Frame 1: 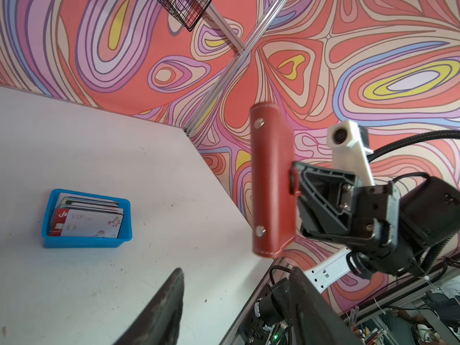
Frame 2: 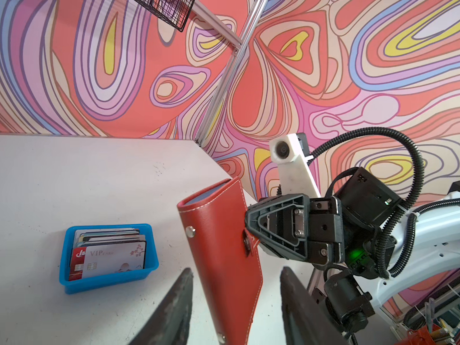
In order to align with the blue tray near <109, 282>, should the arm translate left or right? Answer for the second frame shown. left
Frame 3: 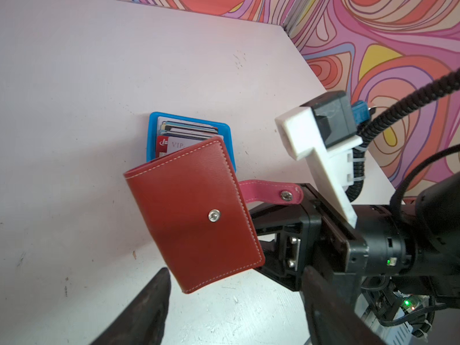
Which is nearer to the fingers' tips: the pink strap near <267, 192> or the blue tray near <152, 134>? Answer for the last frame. pink strap
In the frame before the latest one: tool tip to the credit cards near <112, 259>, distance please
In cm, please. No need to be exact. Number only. 31
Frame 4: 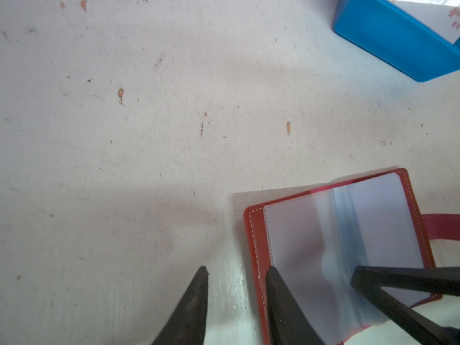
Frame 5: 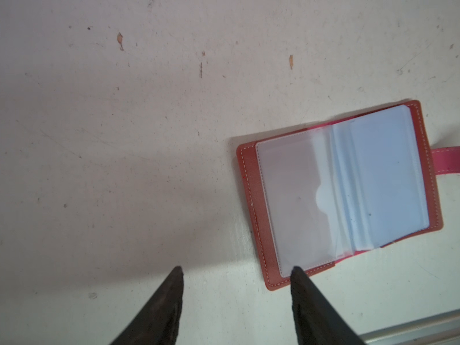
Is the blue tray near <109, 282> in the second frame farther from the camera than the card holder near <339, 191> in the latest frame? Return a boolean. True
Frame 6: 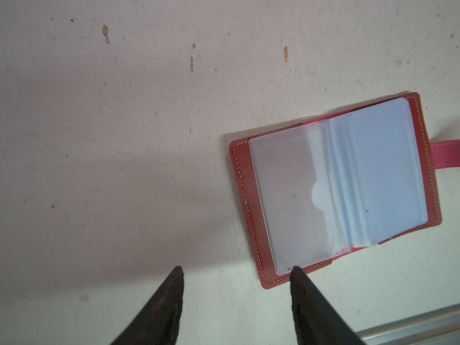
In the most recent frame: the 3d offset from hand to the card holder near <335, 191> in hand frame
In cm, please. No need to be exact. right: 8; up: 1; forward: 6
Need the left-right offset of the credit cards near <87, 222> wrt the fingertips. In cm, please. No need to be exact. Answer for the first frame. left: 26
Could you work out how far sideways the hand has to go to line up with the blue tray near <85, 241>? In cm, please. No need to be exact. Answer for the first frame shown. left: 26
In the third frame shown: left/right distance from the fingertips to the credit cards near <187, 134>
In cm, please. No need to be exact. left: 7
